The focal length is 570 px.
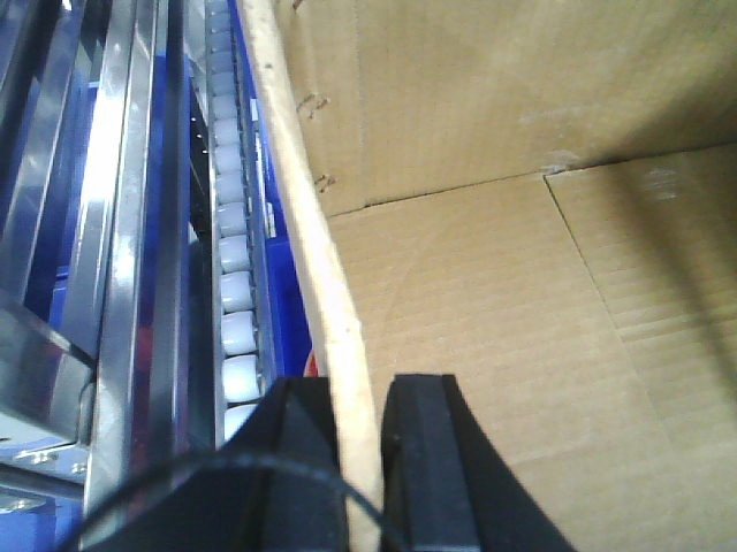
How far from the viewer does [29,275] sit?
14.51 inches

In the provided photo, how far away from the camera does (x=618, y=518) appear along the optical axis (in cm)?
26.8

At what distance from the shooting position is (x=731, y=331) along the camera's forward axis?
0.311 meters

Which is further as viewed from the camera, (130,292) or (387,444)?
(130,292)

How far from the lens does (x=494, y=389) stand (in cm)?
29.5

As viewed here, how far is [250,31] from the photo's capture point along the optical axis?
138 millimetres

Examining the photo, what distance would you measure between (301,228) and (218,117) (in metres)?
0.455

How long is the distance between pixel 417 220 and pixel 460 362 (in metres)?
0.092

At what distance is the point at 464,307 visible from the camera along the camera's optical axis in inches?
12.49

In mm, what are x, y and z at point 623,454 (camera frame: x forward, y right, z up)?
(283, 132, -101)

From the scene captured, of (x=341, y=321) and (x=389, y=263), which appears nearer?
(x=341, y=321)

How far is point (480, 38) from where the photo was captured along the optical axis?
0.843ft

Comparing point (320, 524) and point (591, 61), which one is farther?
point (591, 61)

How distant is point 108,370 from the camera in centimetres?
36.5

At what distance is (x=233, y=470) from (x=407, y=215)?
10.94 inches

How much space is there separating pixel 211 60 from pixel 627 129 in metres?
0.403

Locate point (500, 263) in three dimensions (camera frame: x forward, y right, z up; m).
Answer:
(0.332, 0.084, -0.008)

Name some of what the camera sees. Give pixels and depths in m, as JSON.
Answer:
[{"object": "carton", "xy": [518, 299], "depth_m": 0.320}]
